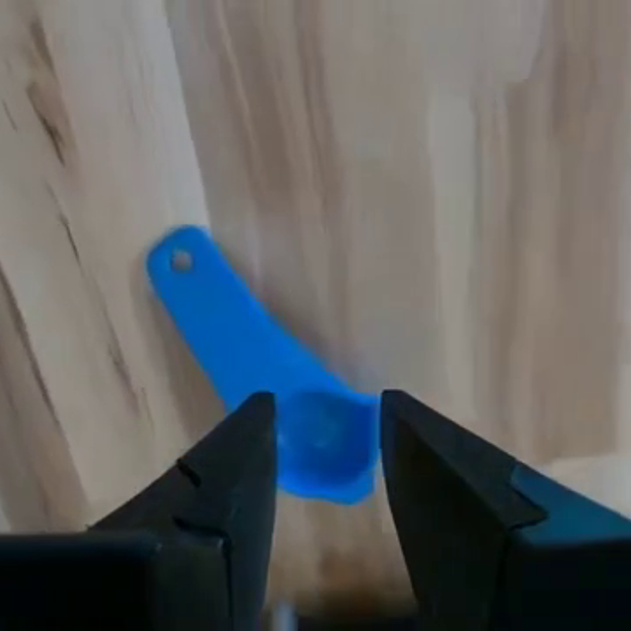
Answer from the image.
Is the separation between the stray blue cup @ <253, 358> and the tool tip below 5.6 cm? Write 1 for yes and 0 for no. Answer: 0
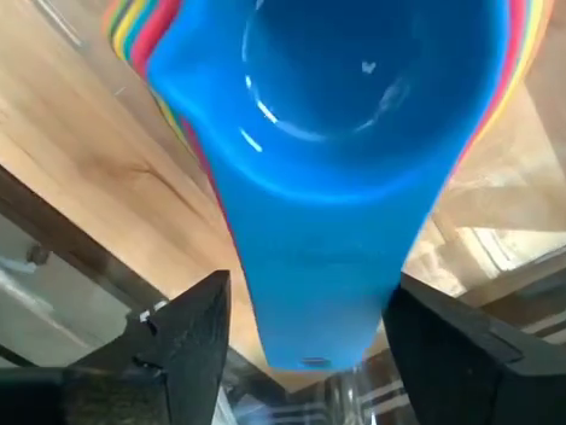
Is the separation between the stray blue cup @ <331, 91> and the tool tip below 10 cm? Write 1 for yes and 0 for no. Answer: 1
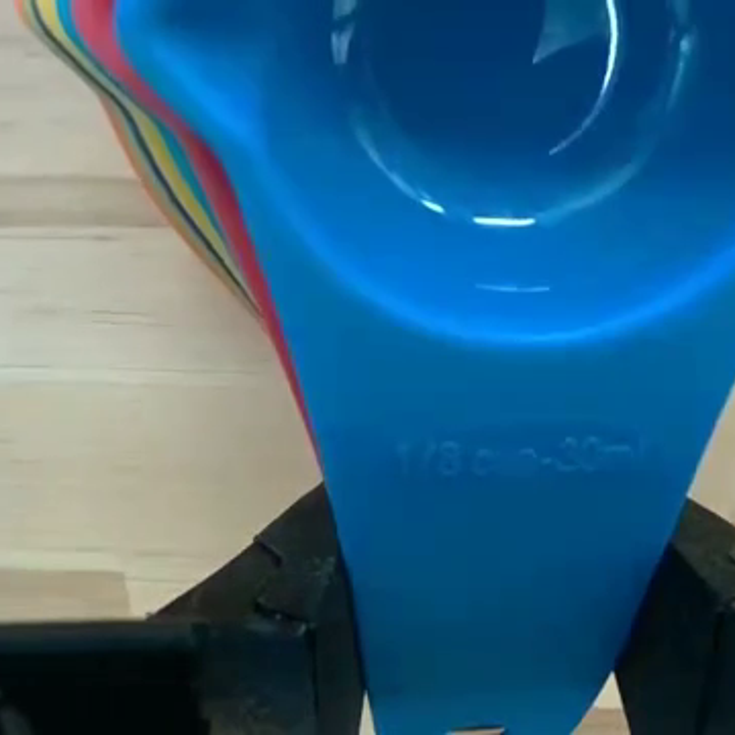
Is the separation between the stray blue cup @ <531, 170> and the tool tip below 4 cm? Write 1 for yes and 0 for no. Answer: 0
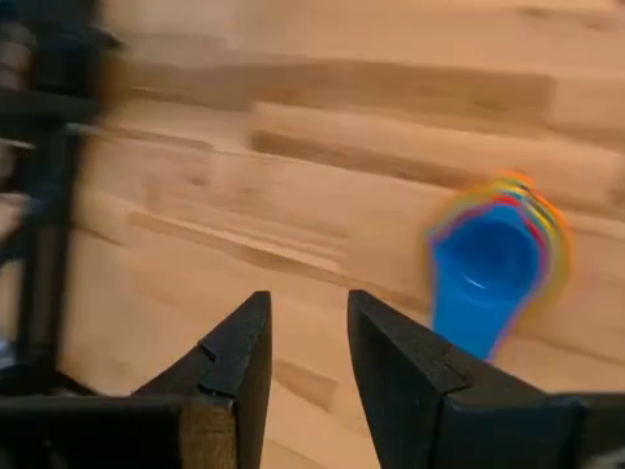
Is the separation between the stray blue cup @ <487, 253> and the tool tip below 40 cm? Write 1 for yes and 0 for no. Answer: 1
